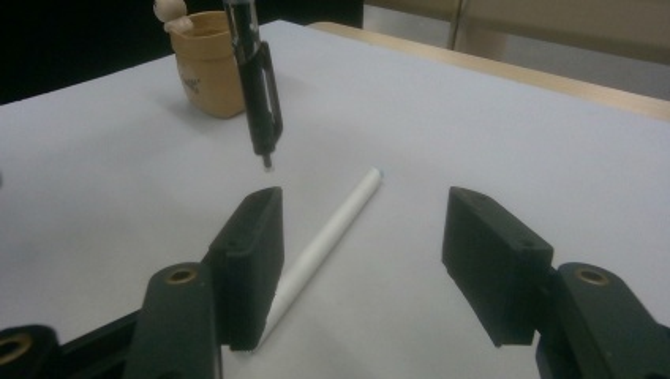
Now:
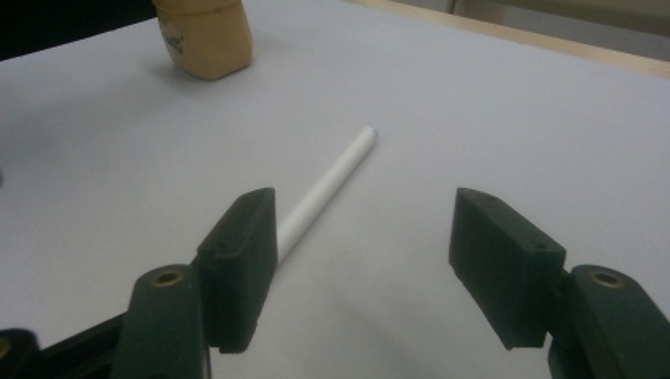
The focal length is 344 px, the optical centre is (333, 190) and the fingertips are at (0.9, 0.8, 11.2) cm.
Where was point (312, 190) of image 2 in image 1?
[320, 232]
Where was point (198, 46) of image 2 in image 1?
[213, 88]
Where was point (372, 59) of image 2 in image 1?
[378, 98]
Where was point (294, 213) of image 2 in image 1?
[303, 258]
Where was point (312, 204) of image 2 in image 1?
[321, 247]
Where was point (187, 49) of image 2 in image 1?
[202, 90]
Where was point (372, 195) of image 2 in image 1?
[377, 234]
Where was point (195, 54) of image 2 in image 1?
[210, 95]
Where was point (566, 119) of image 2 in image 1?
[561, 157]
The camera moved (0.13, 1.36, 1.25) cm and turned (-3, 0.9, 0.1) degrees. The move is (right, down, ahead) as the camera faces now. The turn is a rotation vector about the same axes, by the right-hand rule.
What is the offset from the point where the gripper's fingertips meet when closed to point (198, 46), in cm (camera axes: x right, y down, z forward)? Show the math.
Same point in image 1: (213, 88)
Lens distortion: small
Without the rotation = (213, 88) rotated by (3, -0.9, -0.1) degrees = (205, 68)
Disparity in y = 68 − 46 = 22 px
Pixels from centre = 68 − 190 = -122 px
Depth = (focal length × move down − pixels from centre × move ahead) / disparity = (344 × 1.36 − (-122) × 1.25) / 22 = (467.84 − (-152.5)) / 22 = 620.34 / 22 = 28.2 cm
Right of the camera ≈ -11.2 cm
Down from the camera ≈ -11.9 cm
Offset = (right, down, depth) − fingertips = (-11.2, -11.9, 28.2) − (0.9, 0.8, 11.2) = (-12.1, -12.7, 17.0) cm
Between the fingers? no
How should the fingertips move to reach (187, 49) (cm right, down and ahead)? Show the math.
Same point in image 1: (202, 90)
Lens distortion: small
Without the rotation = (202, 90) rotated by (3, -0.9, -0.1) degrees = (193, 70)
Disparity in y = 70 − 49 = 21 px
Pixels from centre = 70 − 190 = -120 px
Depth = (focal length × move down − pixels from centre × move ahead) / disparity = (344 × 1.36 − (-120) × 1.25) / 21 = (467.84 − (-150)) / 21 = 617.84 / 21 = 29.4 cm
Right of the camera ≈ -12.6 cm
Down from the camera ≈ -12.2 cm
Offset = (right, down, depth) − fingertips = (-12.6, -12.2, 29.4) − (0.9, 0.8, 11.2) = (-13.5, -13.0, 18.2) cm
Between the fingers? no
